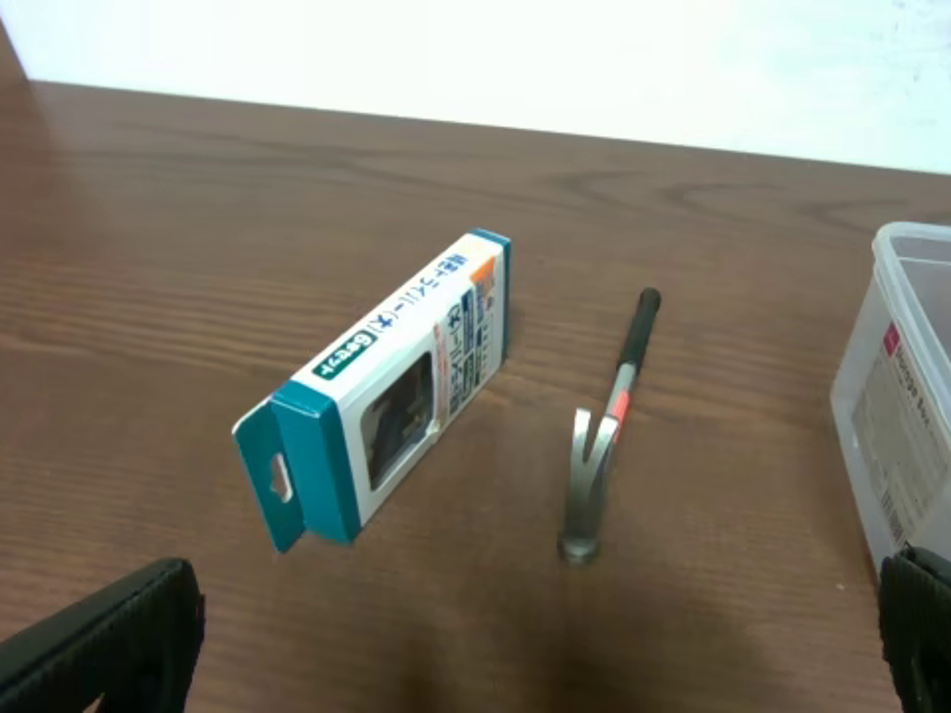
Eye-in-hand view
Please report the distance between the lens and the box seen at <333, 438>. In mm, please. Answer: I'd estimate 224 mm.
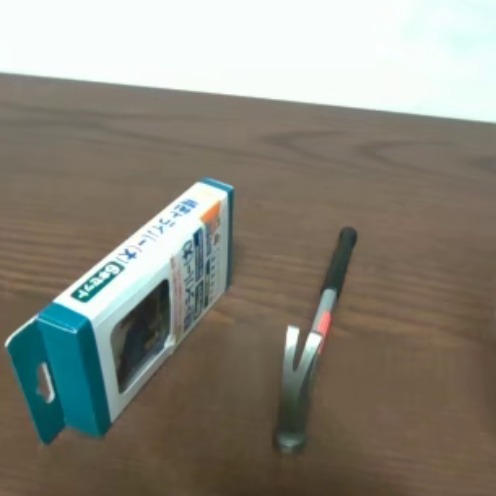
Please report the distance between the lens and the box seen at <88, 350>. In mm, please. Answer: I'd estimate 224 mm.
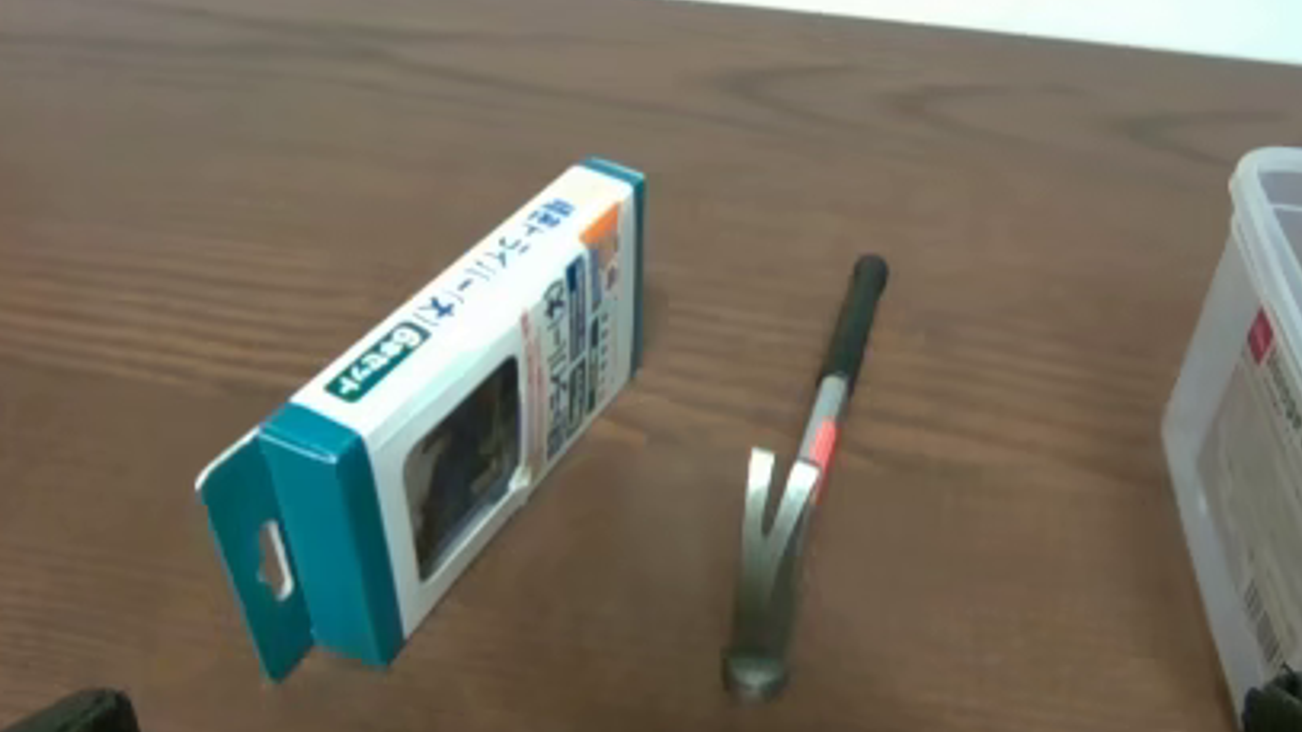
Please report the distance between the lens and the box seen at <359, 497>. In mm, please. Answer: I'd estimate 224 mm.
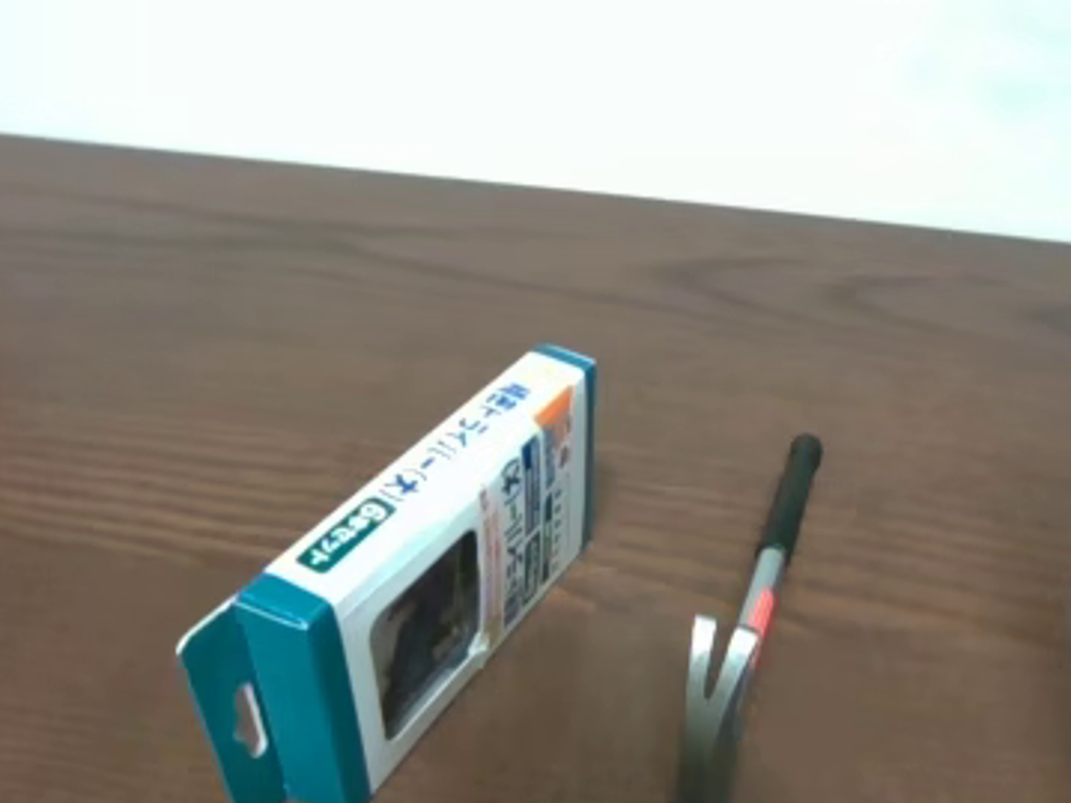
Please report the distance between the lens and the box seen at <329, 658>. In mm, please. Answer: I'd estimate 223 mm.
